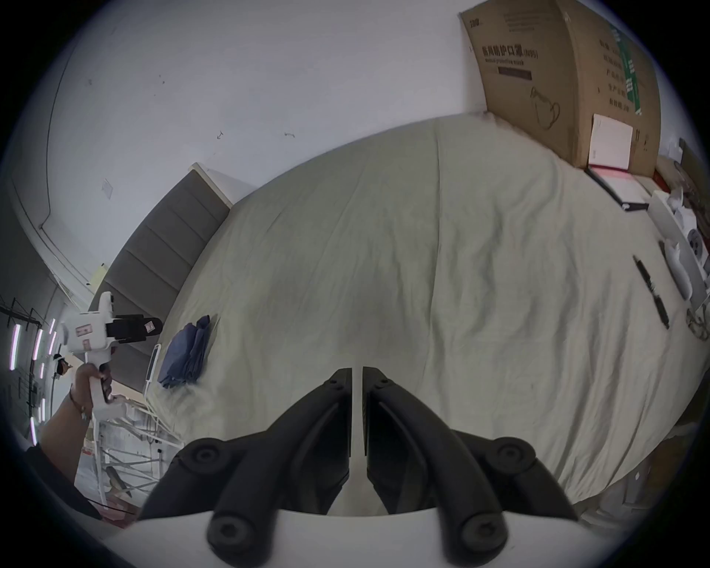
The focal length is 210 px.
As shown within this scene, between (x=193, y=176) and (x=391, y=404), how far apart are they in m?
1.38

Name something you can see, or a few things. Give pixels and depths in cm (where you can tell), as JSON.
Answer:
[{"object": "dark blue shirt", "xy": [186, 351], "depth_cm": 38.2}, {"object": "cardboard box", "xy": [556, 76]}]

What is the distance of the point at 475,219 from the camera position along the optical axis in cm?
30.7

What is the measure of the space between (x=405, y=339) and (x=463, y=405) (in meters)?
0.11

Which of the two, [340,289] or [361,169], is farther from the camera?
[361,169]

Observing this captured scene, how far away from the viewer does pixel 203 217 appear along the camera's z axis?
92.2 cm

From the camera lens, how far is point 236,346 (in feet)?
1.21

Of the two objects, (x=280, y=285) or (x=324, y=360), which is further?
(x=280, y=285)

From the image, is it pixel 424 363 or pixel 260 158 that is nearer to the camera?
pixel 424 363

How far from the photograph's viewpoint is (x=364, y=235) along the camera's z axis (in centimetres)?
39.0

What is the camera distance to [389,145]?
2.061 feet

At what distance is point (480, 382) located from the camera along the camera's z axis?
0.19 meters

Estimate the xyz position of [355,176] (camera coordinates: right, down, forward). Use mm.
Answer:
(1, -320, 569)

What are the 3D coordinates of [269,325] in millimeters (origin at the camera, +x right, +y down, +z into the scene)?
(-156, 76, 361)

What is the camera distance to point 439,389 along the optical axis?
0.20m

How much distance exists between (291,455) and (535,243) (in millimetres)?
364

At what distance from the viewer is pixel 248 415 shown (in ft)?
0.89

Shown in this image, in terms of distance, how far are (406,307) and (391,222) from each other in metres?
0.18
